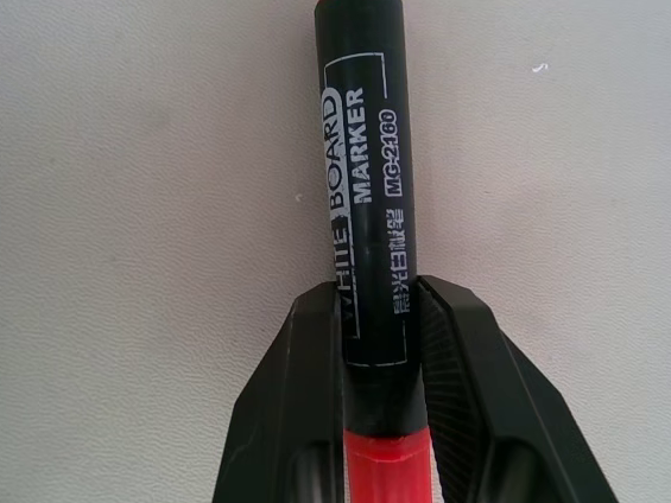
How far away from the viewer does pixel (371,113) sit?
roughly 85 mm
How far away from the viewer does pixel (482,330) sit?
roughly 70 mm
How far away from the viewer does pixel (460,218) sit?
roughly 106 mm
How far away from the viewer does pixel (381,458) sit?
roughly 90 mm
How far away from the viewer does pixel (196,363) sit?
roughly 102 mm
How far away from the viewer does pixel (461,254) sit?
roughly 106 mm
